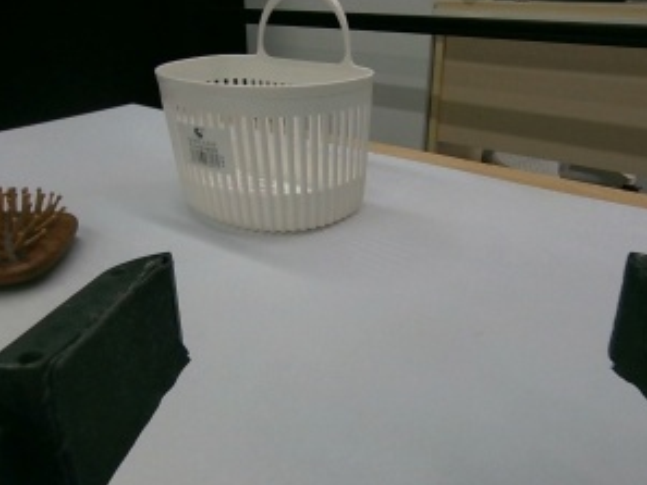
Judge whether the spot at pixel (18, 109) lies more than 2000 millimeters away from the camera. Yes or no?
No
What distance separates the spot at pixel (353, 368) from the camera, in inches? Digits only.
8.4
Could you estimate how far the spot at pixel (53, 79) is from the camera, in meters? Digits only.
1.401
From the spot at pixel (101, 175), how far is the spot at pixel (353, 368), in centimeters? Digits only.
33.9
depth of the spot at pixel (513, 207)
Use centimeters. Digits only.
36.7
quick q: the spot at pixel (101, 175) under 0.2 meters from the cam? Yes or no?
No
